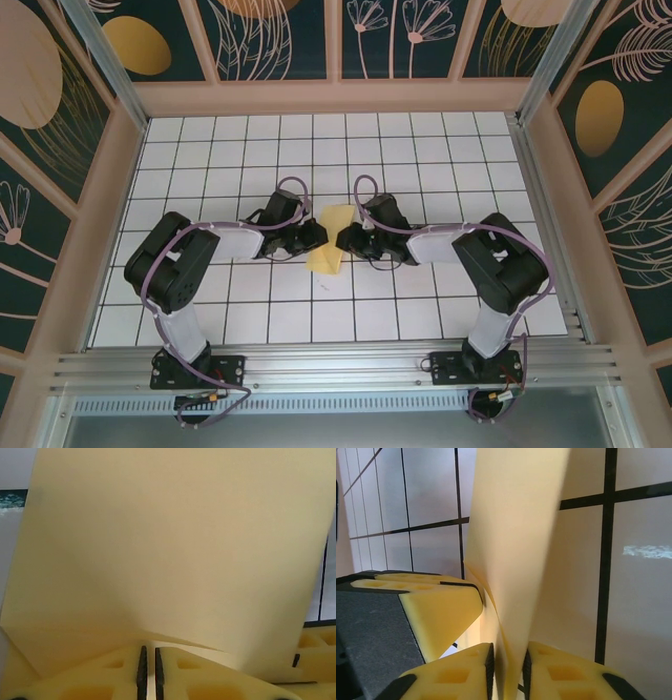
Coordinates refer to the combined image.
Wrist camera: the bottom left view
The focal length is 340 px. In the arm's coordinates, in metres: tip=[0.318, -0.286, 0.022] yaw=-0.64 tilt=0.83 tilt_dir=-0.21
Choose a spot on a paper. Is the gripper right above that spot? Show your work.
Paper: at (191, 502)
Spot straight below the gripper: (128, 649)
Offset right in the picture ≈ 0.023 m
Offset up in the picture ≈ 0.042 m
Picture right, in the arm's axes = (cos(yaw), sin(yaw)) = (cos(-0.64), sin(-0.64)) = (0.802, -0.597)
Picture up, in the arm's axes = (-sin(yaw), cos(yaw)) = (0.597, 0.802)
Move = offset right * picture right + offset up * picture up = 0.023 * (0.802, -0.597) + 0.042 * (0.597, 0.802) = (0.044, 0.020) m
Target = tip + move = (0.318, -0.286) + (0.044, 0.020) = (0.362, -0.266) m
Length of the move = sqrt(0.044^2 + 0.020^2) = 0.048 m
Lined up (within 0.02 m)? 0.048 >= 0.02, so no
